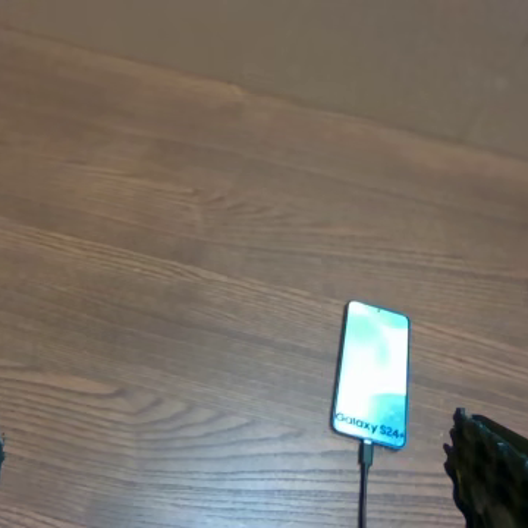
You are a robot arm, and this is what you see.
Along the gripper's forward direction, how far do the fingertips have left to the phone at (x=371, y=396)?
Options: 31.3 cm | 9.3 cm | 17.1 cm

31.3 cm

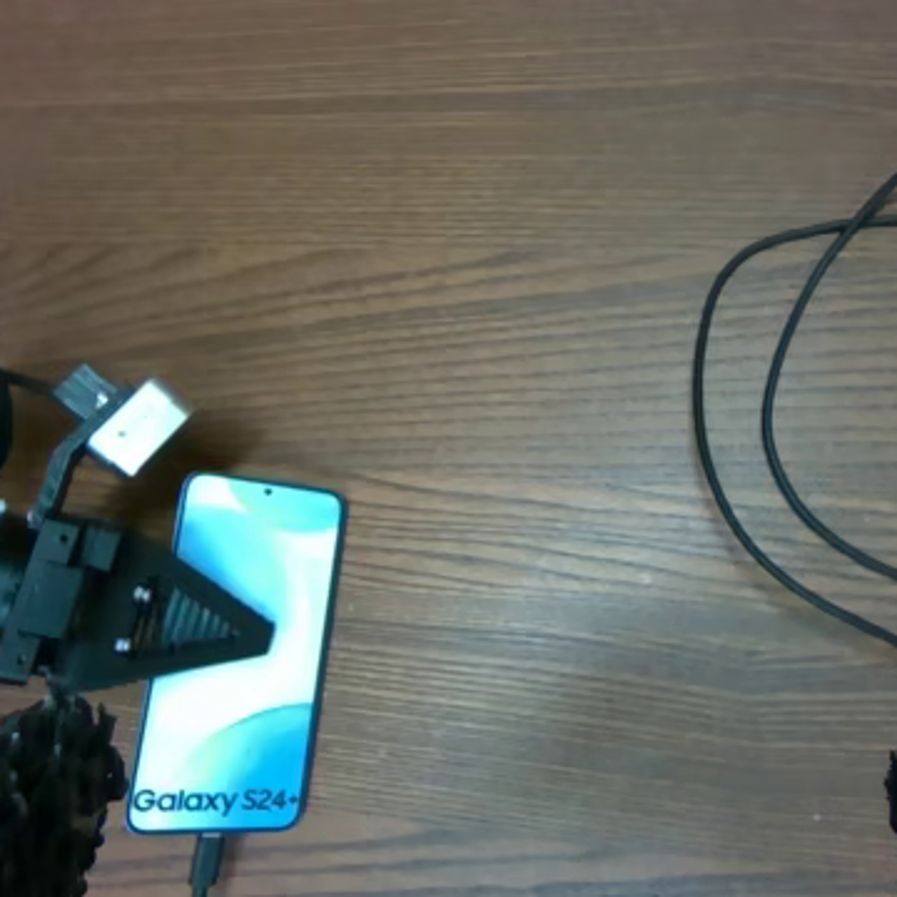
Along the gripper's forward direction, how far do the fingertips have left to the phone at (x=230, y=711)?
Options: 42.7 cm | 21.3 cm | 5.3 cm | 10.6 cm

21.3 cm

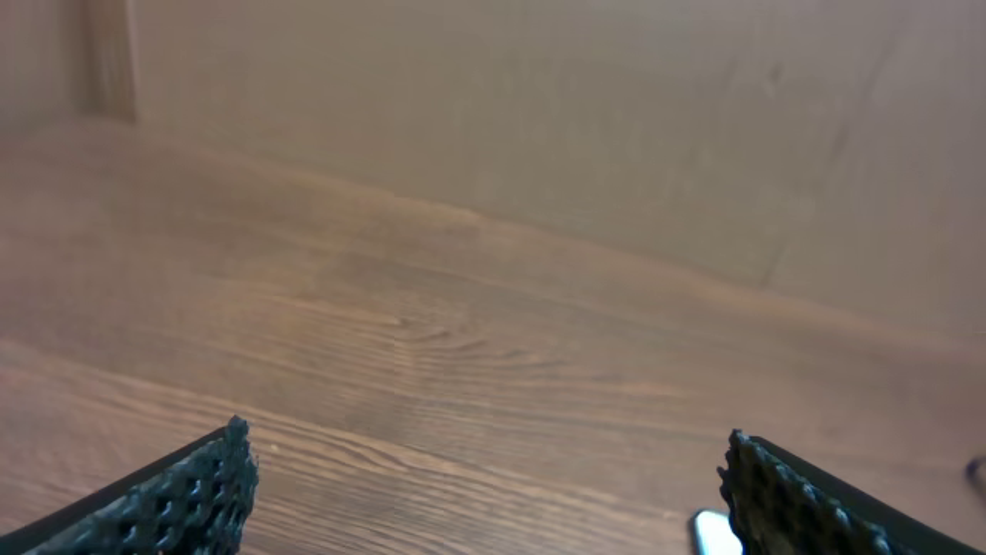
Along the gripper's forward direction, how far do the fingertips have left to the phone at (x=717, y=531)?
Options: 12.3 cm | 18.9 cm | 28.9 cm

12.3 cm

